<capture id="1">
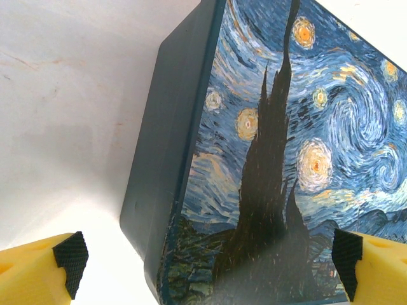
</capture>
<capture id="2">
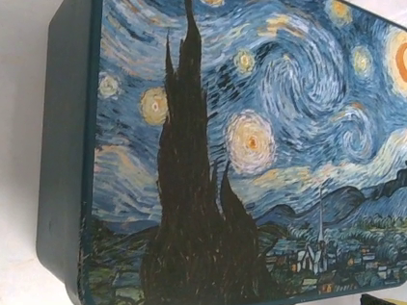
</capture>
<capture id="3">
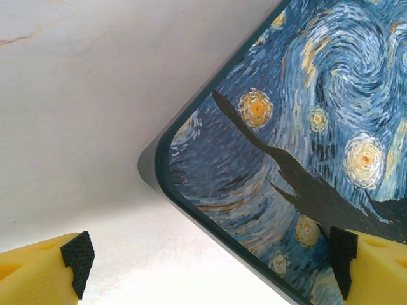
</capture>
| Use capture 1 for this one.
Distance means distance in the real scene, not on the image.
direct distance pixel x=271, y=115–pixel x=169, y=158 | 4.1 cm |
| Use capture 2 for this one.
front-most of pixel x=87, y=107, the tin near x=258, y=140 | Pixel x=87, y=107 |
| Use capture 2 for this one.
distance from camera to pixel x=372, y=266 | 17.8 cm |
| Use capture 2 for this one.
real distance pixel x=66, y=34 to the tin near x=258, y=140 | 8.0 cm |
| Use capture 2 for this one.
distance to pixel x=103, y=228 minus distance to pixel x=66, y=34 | -3.0 cm |
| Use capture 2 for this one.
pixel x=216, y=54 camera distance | 13.2 cm |
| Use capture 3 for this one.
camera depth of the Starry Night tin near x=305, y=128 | 9.5 cm |
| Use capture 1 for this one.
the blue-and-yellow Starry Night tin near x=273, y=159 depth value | 9.5 cm |
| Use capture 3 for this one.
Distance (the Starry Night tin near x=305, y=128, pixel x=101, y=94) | 10.5 cm |
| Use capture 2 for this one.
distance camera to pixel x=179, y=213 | 12.0 cm |
